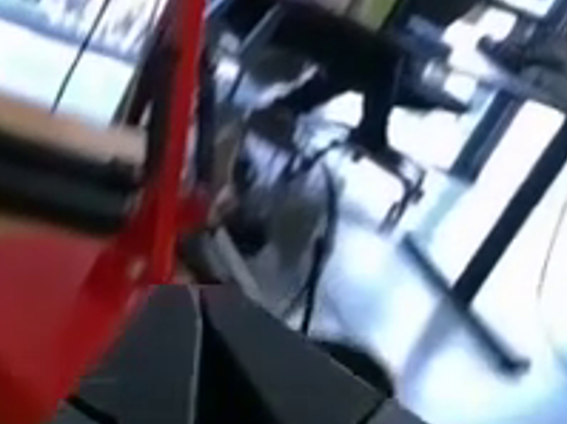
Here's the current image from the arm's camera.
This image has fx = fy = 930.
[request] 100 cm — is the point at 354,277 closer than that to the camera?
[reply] no
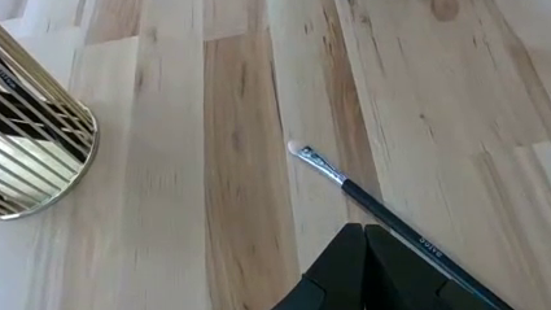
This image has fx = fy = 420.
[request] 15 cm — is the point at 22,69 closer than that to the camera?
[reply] no
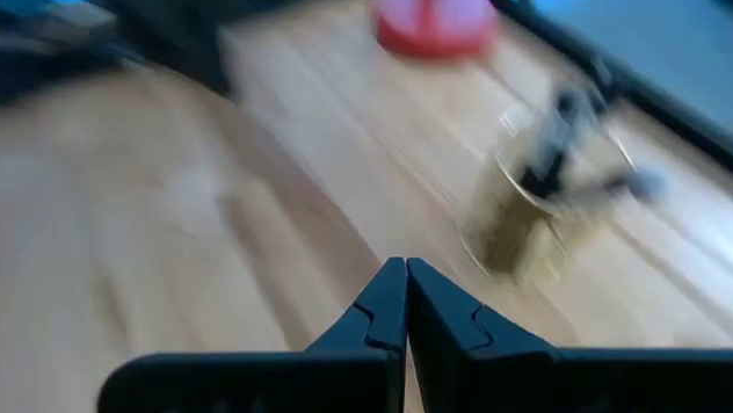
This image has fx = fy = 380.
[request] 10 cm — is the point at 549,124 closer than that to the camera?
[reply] no
